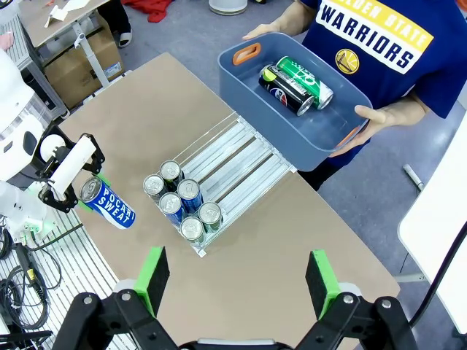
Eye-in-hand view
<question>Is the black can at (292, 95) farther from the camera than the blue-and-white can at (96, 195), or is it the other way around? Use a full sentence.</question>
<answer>From the camera's viewpoint, the farther of the black can at (292, 95) and the blue-and-white can at (96, 195) is the black can.</answer>
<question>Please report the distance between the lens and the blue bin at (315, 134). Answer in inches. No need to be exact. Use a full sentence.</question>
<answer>Looking through the camera, the blue bin at (315, 134) is about 21 inches away.</answer>
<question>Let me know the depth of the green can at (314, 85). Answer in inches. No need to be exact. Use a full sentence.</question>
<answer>Looking through the camera, the green can at (314, 85) is about 20 inches away.</answer>
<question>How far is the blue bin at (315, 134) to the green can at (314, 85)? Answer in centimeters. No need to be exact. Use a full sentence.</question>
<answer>The Euclidean distance from the blue bin at (315, 134) to the green can at (314, 85) measures 10 centimeters.</answer>
